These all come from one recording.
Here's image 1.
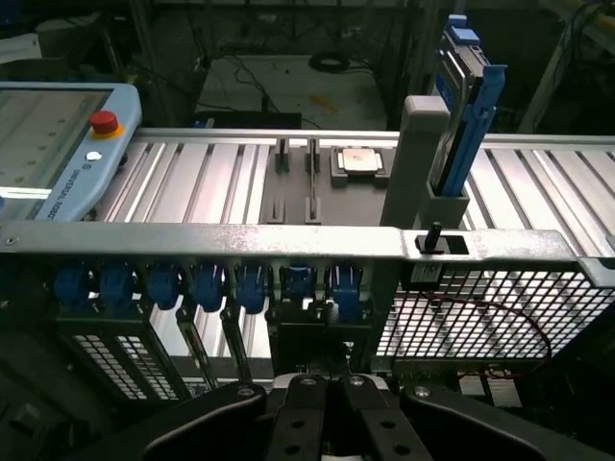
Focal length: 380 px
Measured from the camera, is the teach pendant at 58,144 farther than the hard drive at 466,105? Yes.
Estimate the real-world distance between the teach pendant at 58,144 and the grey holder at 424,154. 0.410 m.
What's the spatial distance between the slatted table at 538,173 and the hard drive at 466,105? 0.227 m.
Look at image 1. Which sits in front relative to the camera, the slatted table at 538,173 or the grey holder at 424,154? The grey holder.
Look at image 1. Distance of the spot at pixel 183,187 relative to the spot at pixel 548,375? 0.382 m.
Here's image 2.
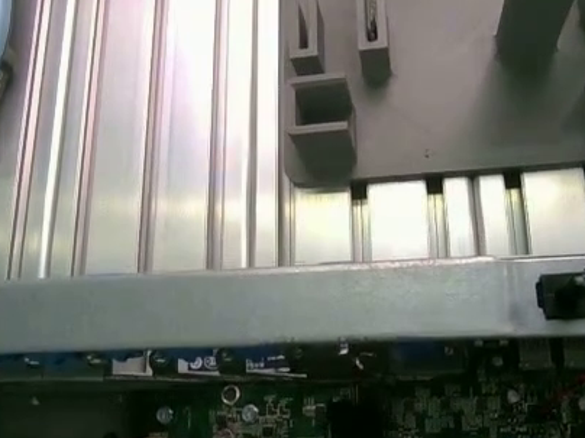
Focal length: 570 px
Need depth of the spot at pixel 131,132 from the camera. 0.343 m.
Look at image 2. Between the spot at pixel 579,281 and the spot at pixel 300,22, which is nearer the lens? The spot at pixel 579,281.
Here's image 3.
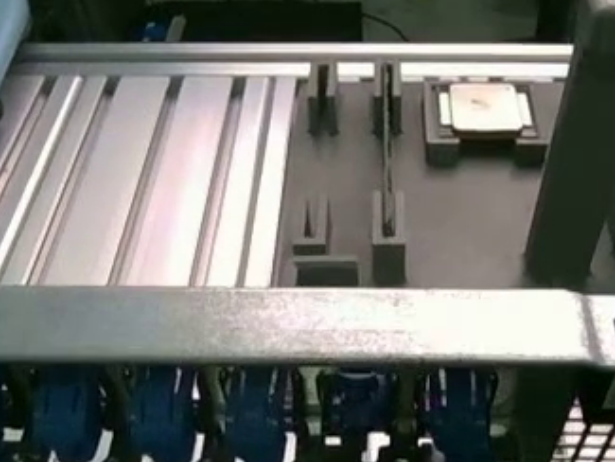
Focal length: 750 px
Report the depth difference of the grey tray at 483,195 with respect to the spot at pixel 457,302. 0.257 m.
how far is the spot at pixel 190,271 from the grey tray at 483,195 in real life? 0.155 m.
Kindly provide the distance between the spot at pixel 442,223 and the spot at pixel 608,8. 0.152 m.
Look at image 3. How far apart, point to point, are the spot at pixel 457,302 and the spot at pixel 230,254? 0.255 m.
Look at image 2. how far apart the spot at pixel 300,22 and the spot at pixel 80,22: 0.153 m.
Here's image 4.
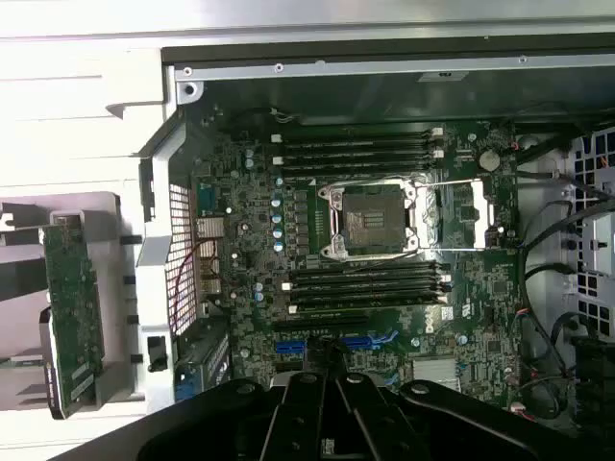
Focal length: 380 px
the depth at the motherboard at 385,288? 0.361 m.
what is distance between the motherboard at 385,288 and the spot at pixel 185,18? 0.327 m.
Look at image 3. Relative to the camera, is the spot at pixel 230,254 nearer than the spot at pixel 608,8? No.
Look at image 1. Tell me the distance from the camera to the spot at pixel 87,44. 1.329 m.
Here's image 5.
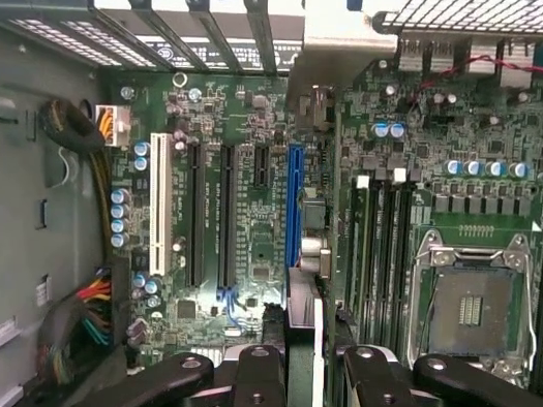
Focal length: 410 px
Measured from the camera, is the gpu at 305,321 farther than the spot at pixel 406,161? No.
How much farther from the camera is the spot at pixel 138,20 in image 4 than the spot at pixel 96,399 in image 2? 0.121 m.
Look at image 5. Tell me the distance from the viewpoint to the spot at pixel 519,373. 0.258 m.
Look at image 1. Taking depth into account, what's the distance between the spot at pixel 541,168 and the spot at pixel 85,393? 0.520 m.
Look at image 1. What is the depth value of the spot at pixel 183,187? 0.432 m.
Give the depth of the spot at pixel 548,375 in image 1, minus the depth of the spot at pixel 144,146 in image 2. -0.092 m.
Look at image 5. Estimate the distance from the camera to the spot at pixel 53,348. 0.200 m.
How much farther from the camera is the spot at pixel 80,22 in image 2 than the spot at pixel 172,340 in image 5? 0.107 m.
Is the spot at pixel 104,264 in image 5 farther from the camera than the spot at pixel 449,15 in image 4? No.
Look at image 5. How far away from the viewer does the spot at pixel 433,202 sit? 0.249 m.
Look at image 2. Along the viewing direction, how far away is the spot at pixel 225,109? 0.336 m.
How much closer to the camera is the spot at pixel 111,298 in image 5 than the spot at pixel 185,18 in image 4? 0.124 m.
